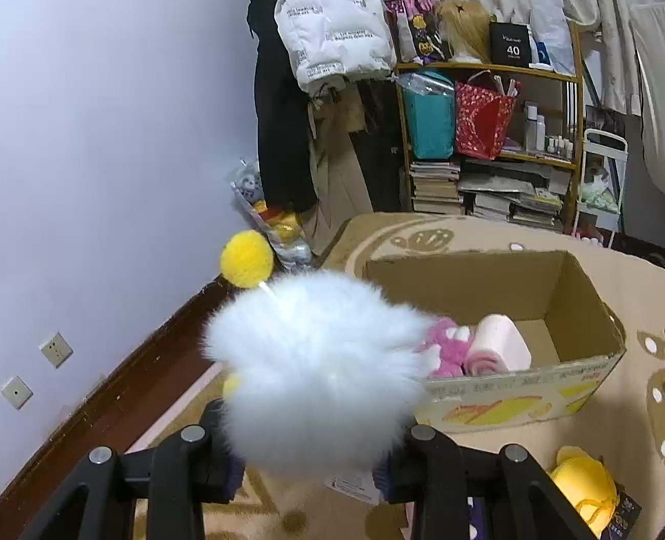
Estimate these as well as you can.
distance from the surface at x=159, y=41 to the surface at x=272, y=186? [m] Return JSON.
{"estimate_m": 0.706}
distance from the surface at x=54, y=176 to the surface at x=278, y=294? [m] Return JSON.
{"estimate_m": 0.966}
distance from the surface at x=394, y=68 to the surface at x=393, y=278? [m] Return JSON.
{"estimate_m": 0.988}
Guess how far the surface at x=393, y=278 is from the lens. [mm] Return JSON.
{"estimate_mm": 332}
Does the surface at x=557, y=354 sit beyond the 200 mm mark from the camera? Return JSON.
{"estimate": true}
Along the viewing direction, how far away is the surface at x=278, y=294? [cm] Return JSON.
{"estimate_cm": 8.2}
